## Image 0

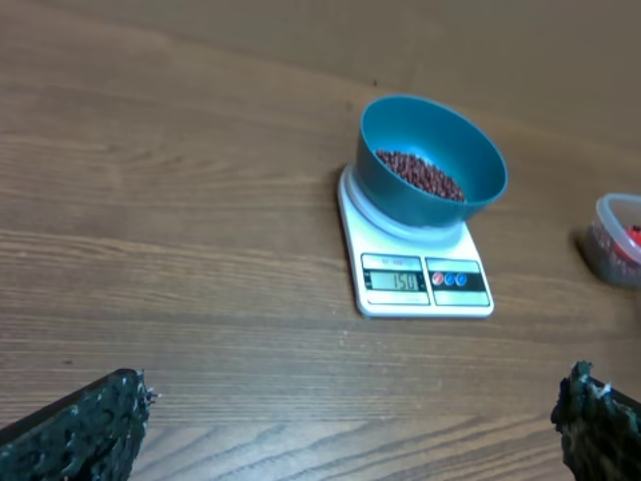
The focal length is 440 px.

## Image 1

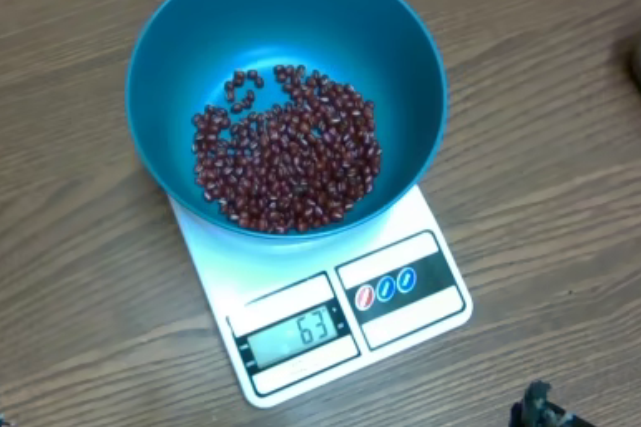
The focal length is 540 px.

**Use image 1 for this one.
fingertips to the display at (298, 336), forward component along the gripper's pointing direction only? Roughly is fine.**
Moving straight along its axis, the tool tip reaches the level of the display at (298, 336) after 20 cm.

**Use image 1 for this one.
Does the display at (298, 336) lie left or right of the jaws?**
To center on the display at (298, 336), the arm must translate right.

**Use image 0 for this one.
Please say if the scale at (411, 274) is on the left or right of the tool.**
Relative to the gripper, the scale at (411, 274) is on the right.

